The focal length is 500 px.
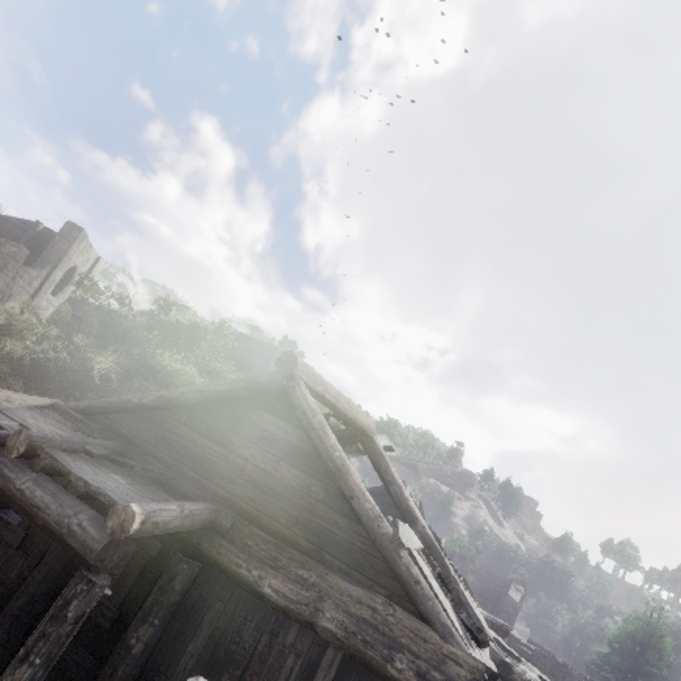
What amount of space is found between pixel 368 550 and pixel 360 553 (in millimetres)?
128

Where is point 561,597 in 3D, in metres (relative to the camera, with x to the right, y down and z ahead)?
(29.08, 34.51, 67.94)

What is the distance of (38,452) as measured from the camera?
6.91 m

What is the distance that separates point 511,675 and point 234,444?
7.54 meters

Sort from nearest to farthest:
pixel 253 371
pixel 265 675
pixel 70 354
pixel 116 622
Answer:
pixel 265 675 < pixel 116 622 < pixel 70 354 < pixel 253 371

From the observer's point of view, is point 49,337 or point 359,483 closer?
point 359,483

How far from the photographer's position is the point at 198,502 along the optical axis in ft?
25.1

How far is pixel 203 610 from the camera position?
7.41 metres

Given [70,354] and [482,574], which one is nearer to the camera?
[70,354]

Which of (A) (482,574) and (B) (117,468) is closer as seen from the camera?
(B) (117,468)

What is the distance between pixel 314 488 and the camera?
7.98 m

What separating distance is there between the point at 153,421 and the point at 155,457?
0.69 metres

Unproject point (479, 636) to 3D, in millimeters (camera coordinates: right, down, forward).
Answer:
(1980, 4332, 7297)

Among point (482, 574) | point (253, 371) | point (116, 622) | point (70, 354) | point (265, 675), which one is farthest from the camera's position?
point (482, 574)

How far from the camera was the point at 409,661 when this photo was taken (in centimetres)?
661

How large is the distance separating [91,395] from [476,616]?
1718 centimetres

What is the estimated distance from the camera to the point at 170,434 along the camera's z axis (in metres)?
8.97

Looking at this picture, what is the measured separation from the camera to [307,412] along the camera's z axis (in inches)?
326

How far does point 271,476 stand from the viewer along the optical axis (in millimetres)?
8216

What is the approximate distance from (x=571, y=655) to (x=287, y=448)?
56260mm

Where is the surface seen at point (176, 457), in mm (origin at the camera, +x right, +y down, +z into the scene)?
(-3003, 2155, 8774)

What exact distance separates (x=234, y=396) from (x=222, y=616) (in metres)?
3.51

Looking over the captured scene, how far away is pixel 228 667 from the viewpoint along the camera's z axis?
22.6 feet
